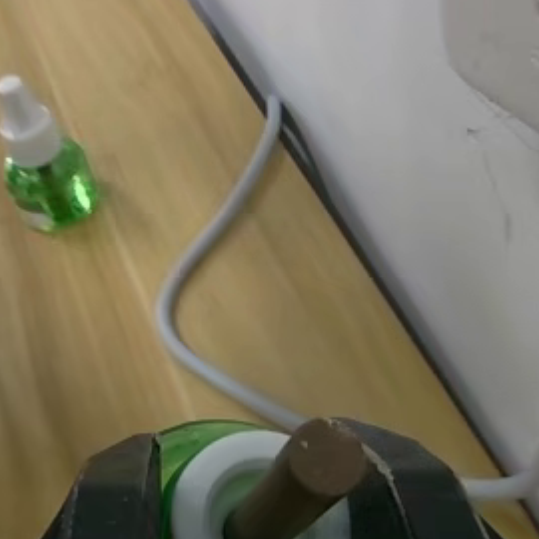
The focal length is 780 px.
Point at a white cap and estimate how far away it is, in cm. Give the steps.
Location: (30, 132)
Edges: (9, 76), (42, 164)
Apparent size = sqrt((42 - 9)**2 + (164 - 76)**2) = 94 px
Physical size ~ 4.2 cm
Depth = focal length * physical size / apparent size = 780 * 4.2 / 94 = 34.9 cm
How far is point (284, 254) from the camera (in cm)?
37.1
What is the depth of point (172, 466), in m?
0.099
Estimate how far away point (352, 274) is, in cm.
35.9
